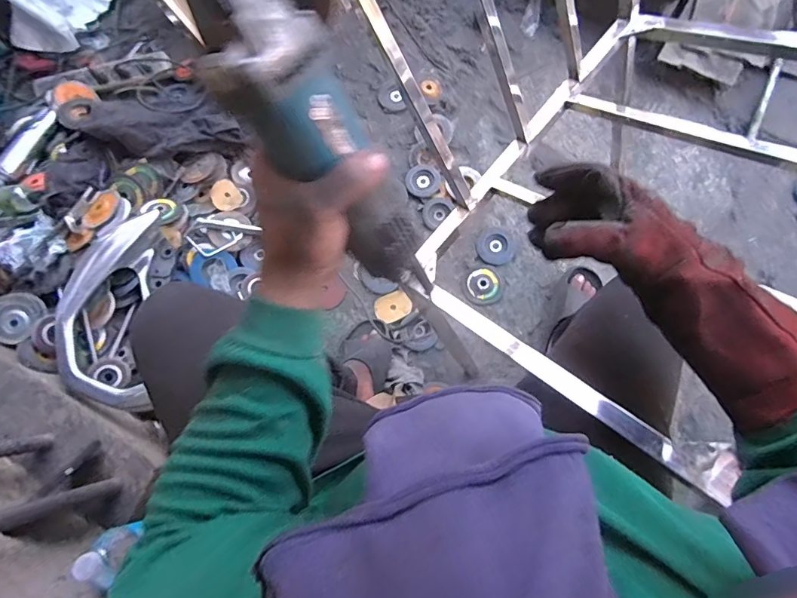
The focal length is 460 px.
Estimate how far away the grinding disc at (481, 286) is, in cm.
111.0
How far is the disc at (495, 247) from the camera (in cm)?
114.3
